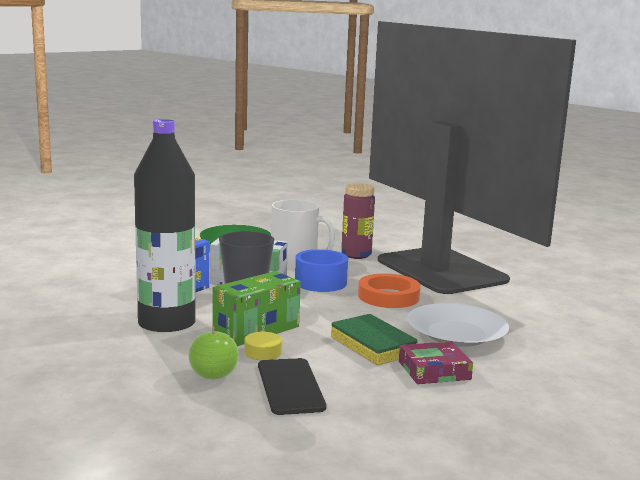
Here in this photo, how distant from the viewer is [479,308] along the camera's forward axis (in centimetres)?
133.1

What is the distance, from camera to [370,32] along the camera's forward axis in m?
4.86

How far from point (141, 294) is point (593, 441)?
2.178ft

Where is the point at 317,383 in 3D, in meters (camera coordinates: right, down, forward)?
(-0.003, 0.188, 1.087)

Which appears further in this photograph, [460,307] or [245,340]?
[460,307]

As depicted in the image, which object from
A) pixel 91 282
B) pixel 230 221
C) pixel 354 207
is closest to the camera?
pixel 91 282

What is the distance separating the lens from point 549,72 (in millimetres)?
1270

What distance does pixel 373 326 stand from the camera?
123.2cm

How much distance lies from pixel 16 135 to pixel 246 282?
177.6 cm

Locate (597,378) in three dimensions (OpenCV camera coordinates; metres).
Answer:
(0.385, 0.192, 1.149)

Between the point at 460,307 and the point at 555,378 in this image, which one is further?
the point at 460,307

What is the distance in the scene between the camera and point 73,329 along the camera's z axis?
1239 millimetres

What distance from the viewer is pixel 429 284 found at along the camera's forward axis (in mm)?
1465

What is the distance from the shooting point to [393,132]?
64.87 inches

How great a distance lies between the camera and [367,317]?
1265mm

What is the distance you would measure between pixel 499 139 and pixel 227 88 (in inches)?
116.68

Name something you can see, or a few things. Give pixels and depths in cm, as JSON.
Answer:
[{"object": "bottle", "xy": [165, 234], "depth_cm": 119.8}, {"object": "jar", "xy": [358, 221], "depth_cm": 158.8}]

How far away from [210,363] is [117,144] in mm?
1720
